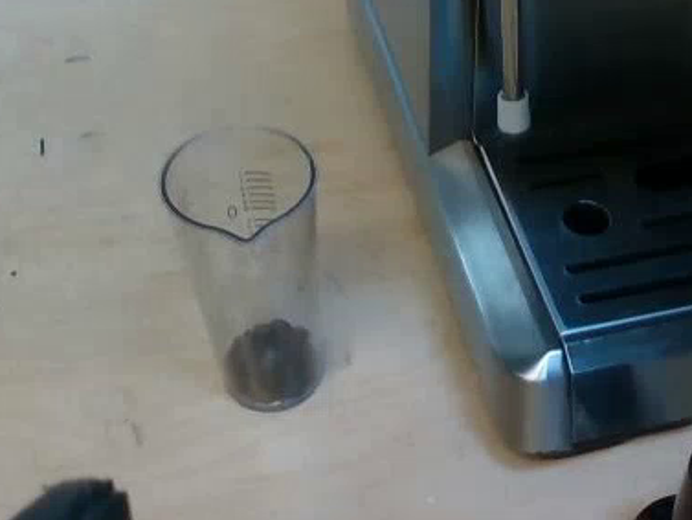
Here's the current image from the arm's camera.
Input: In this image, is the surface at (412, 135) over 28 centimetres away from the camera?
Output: yes
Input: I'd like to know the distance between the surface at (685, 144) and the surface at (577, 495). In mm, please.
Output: ~156 millimetres
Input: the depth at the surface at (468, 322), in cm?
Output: 43.2 centimetres, roughly.
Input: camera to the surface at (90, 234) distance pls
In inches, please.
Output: Approximately 20.4 inches.
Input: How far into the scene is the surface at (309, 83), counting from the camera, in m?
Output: It's roughly 0.586 metres from the lens.
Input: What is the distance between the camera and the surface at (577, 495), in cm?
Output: 41.5 centimetres or so.
